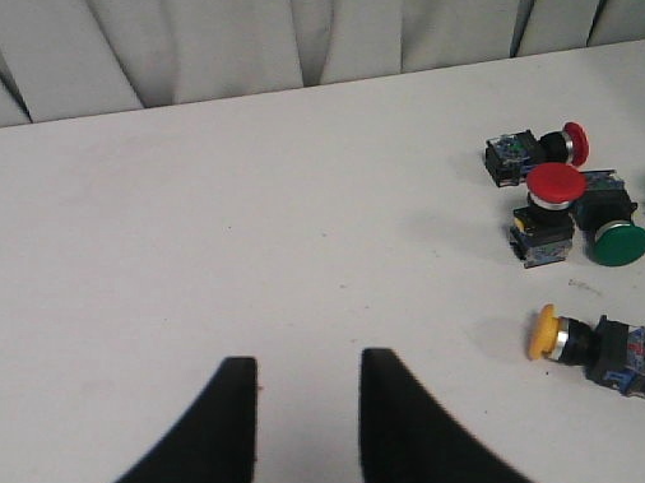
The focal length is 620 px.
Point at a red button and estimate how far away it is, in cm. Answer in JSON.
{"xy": [555, 181], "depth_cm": 42.3}
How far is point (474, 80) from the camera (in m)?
0.629
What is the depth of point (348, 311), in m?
0.449
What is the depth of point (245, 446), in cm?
9.9
